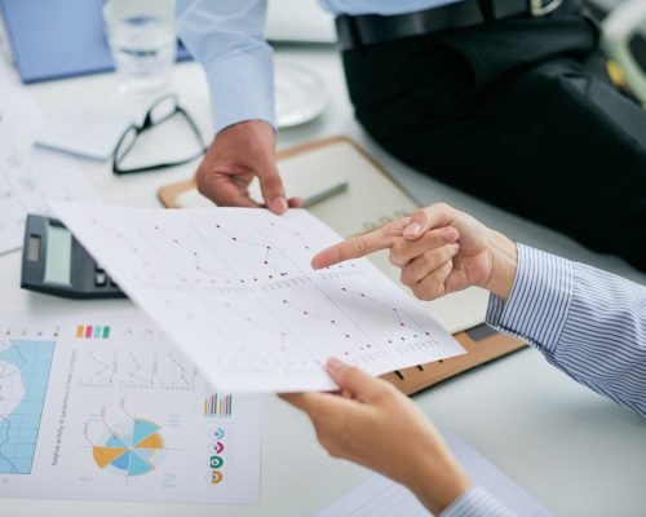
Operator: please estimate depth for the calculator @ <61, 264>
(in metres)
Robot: ~1.050 metres
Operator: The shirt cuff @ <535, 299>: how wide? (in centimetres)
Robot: ~7.8 centimetres
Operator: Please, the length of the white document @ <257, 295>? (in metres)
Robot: ~0.342 metres
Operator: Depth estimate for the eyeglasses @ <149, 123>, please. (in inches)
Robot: ~50.2 inches
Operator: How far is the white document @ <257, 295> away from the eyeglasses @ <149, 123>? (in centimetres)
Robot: ~43.9 centimetres
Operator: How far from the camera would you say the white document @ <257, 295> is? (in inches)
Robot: ~35.5 inches
